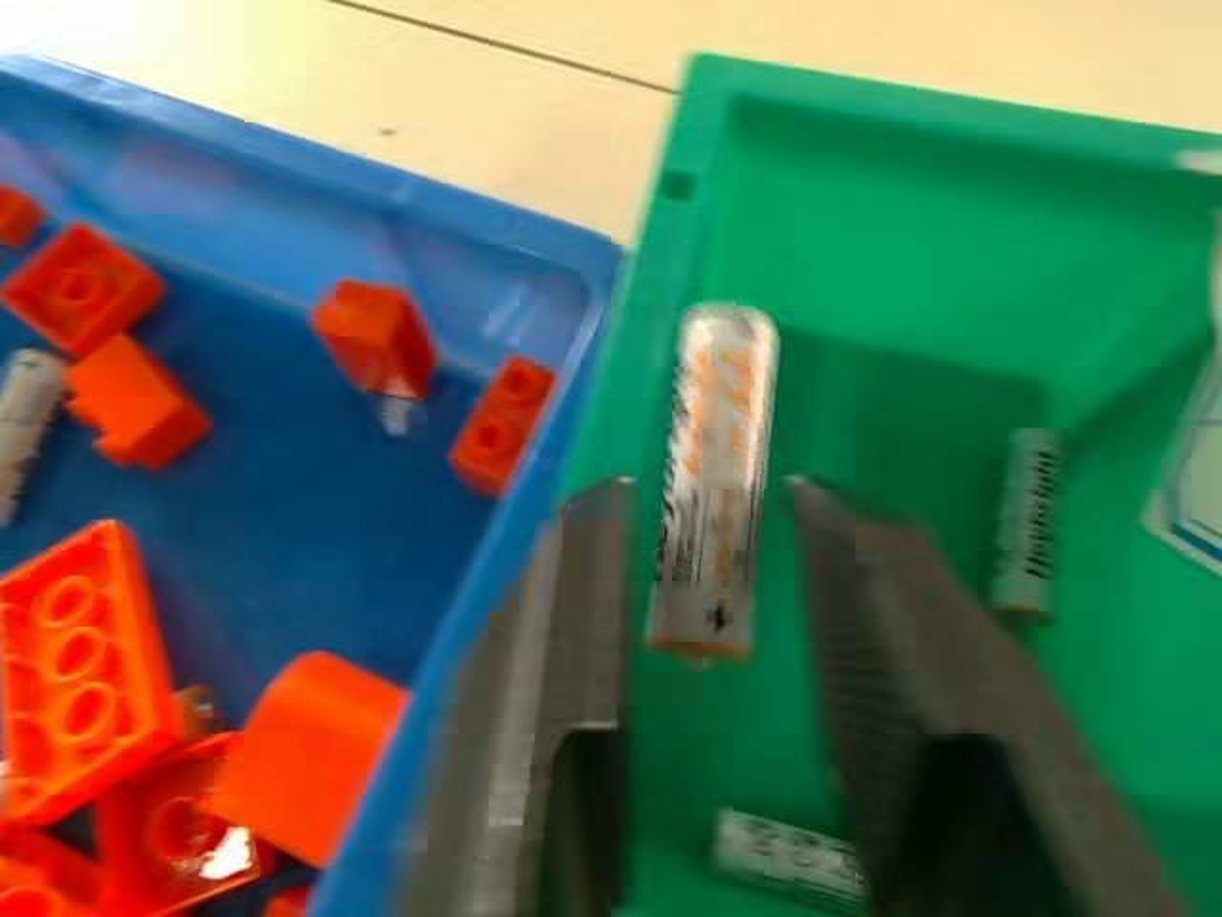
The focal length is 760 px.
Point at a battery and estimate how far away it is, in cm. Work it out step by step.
Pixel: (701, 610)
Edge pixels: (698, 655), (731, 303)
Apparent span = sqrt((731 - 698)**2 + (655 - 303)**2) = 354 px
True span ~ 5.6 cm
Depth = focal length * true span / apparent span = 760 * 5.6 / 354 = 12.0 cm
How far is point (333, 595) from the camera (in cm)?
18.8
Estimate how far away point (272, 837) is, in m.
0.140
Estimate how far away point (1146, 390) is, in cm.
15.3
